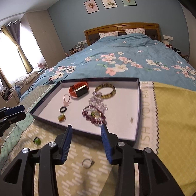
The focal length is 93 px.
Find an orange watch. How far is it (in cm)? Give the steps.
Position in the image: (79, 90)
Edge pixels: (69, 94), (88, 85)
Size in pixels = √((88 - 69)² + (94 - 85)²) = 21 px
Real size ≈ 6.4 cm
Distance from the camera = focal length × real size / size in pixels = 93 × 6.4 / 21 = 28.3 cm
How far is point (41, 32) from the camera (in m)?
1.77
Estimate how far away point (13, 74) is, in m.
1.78
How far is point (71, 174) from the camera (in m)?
0.13
